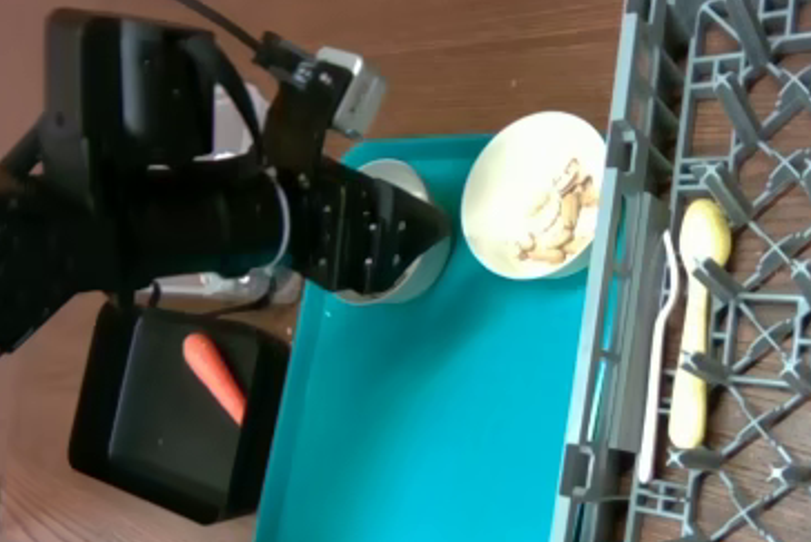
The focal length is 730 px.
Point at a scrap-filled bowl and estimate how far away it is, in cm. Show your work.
Pixel: (538, 170)
Endpoints: (532, 114), (532, 277)
Apparent size = 277 - 114 = 163 px
True size ≈ 11.6 cm
Distance = focal length · true size / apparent size = 730 · 11.6 / 163 = 52.0 cm
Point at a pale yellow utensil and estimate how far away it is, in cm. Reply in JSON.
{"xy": [707, 239], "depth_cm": 44.3}
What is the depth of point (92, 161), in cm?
32.1
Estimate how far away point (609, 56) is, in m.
0.546
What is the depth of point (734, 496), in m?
0.428
